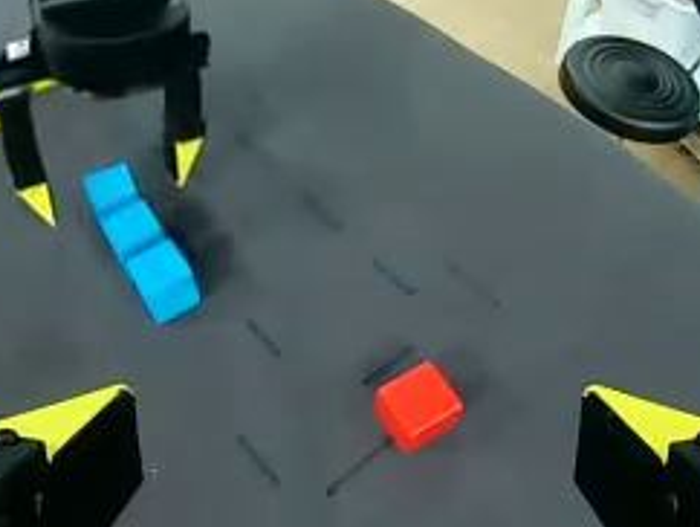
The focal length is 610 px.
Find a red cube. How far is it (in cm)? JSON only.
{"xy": [415, 403], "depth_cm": 27.7}
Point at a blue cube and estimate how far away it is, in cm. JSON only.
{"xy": [160, 273], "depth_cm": 32.3}
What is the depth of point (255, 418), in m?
0.30
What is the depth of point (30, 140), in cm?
30.8
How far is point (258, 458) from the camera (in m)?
0.28
